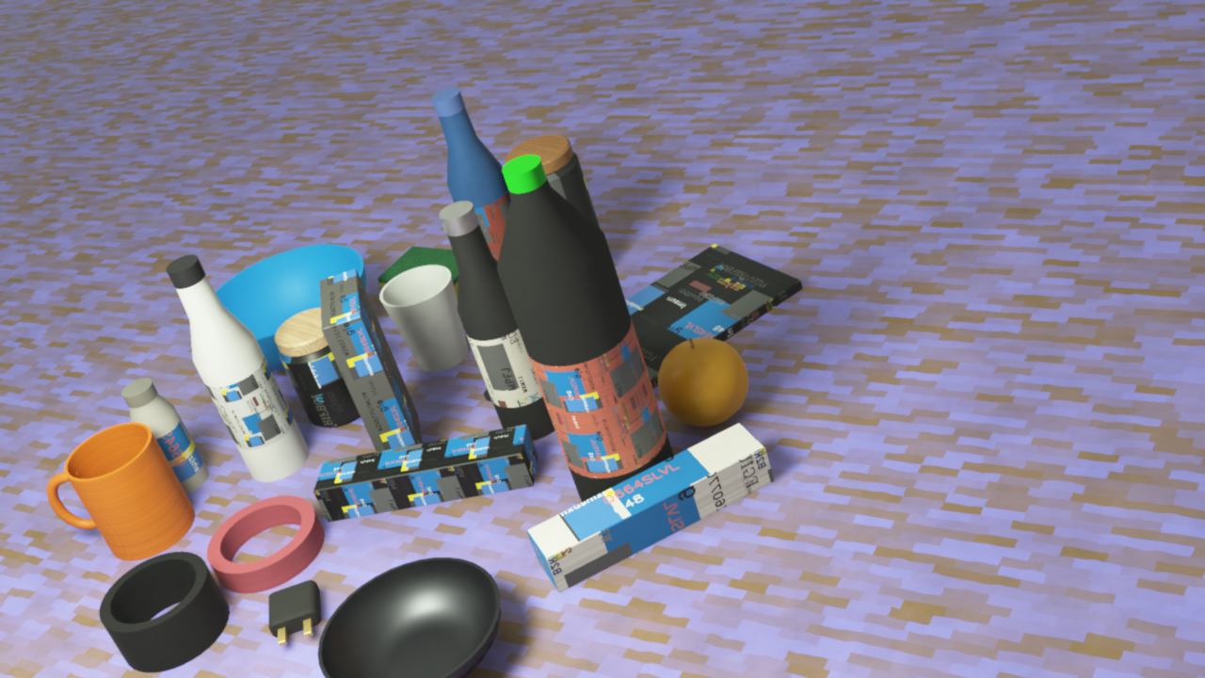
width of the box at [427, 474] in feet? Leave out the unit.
0.2

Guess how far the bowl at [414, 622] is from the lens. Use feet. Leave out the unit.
3.9

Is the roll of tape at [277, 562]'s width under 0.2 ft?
nope

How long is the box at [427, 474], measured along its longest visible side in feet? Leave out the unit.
0.7

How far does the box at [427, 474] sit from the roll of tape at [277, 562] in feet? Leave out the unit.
0.5

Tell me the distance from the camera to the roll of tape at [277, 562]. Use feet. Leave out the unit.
4.2

